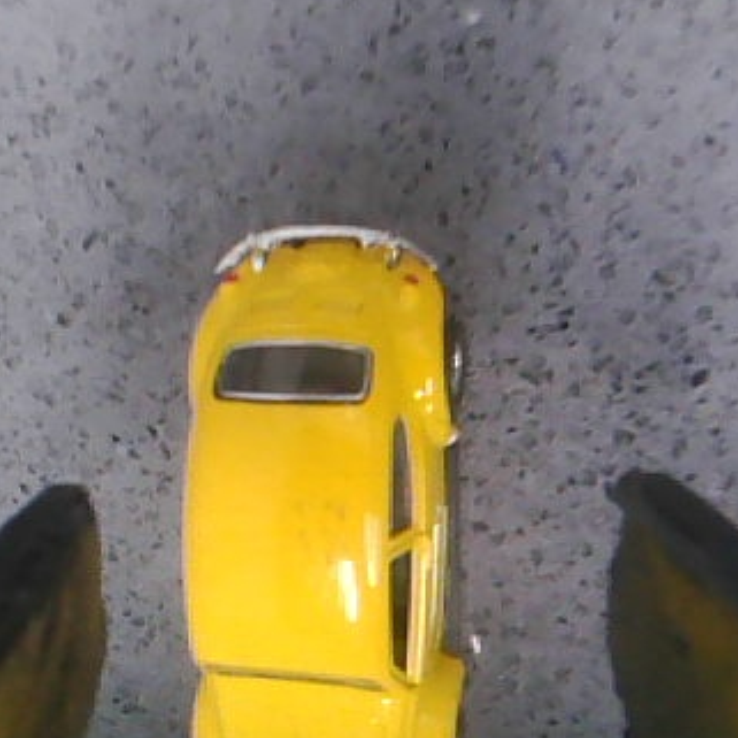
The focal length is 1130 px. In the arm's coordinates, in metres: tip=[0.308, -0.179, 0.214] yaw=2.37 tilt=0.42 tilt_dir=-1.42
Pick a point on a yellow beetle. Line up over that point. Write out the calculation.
Yellow beetle: pixel (327, 364)
Going straight down, the gripper lands at: (502, 437)
Offset right in the picture ≈ -0.022 m
Offset up in the picture ≈ 0.017 m
Picture right, in the arm's axes = (cos(yaw), sin(yaw)) = (cos(2.37), sin(2.37)) = (-0.717, 0.697)
Picture up, in the arm's axes = (-sin(yaw), cos(yaw)) = (-0.697, -0.717)
Move = offset right · picture right + offset up · picture up = -0.022 · (-0.717, 0.697) + 0.017 · (-0.697, -0.717) = (0.004, -0.028) m
Target = tip + move = (0.308, -0.179) + (0.004, -0.028) = (0.312, -0.207) m
Length of the move = √(0.004² + (-0.028)²) = 0.028 m
Lined up before moving (within 0.02 m)? 0.028 ≥ 0.02, so no
